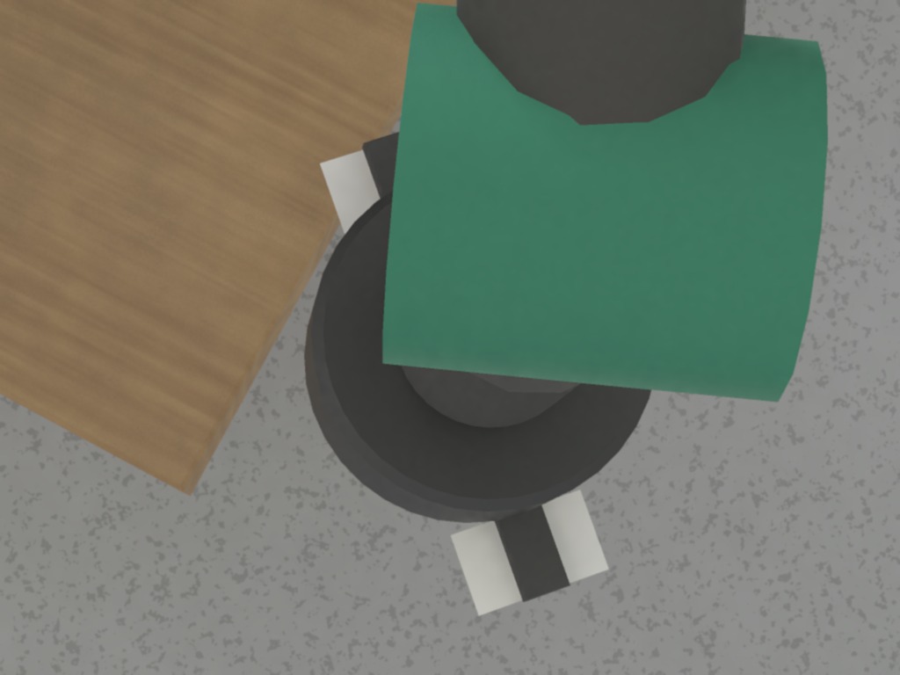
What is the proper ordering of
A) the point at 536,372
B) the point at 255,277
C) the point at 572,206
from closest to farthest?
the point at 572,206 < the point at 536,372 < the point at 255,277

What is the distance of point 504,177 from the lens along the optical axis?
0.325 meters

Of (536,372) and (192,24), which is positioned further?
(192,24)

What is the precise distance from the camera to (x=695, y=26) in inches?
12.77

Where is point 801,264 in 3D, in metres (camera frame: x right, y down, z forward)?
(0.056, -0.012, 0.326)

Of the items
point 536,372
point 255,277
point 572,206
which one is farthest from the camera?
point 255,277

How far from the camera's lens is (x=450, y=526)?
1.524m

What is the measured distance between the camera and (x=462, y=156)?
32.5 centimetres

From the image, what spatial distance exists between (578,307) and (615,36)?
0.044 metres

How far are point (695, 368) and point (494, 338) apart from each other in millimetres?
34

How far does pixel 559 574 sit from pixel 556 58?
0.761ft

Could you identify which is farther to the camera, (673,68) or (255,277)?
(255,277)

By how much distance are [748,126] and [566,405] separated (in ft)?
0.574

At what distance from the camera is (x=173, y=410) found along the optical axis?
82.1 centimetres

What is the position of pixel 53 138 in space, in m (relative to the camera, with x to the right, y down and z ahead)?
(-0.161, -0.081, 0.836)

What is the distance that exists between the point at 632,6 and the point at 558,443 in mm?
188

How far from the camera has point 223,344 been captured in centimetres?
82.5

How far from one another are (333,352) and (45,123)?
38.5 centimetres

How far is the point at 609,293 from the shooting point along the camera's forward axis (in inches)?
12.93

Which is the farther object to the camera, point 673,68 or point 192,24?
point 192,24

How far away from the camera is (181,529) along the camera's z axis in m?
1.523

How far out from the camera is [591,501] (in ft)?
5.011

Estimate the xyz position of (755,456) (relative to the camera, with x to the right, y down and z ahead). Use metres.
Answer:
(0.227, 0.089, 1.532)
